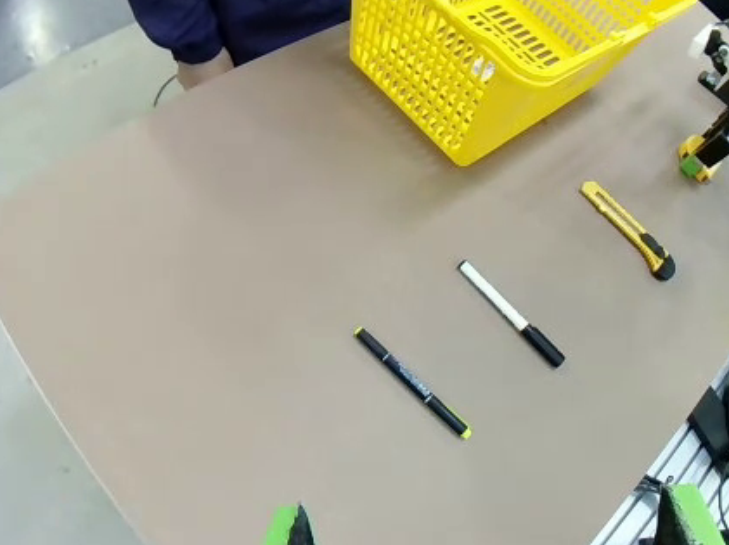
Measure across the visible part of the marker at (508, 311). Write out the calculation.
True size ≈ 13.7 cm
Opposite edges: (460, 263), (560, 363)
Size in the image = sqrt((560 - 460)^2 + (363 - 263)^2) = 141 px
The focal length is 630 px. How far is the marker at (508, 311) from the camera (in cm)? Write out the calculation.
Distance from the camera = focal length * true size / size in the image = 630 * 13.7 / 141 = 61.2 cm
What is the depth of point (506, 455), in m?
0.547
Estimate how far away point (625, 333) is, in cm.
64.2
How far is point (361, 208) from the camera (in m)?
0.597
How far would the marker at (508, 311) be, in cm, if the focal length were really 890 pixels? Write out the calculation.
Distance from the camera = focal length * true size / size in the image = 890 * 13.7 / 141 = 86.5 cm
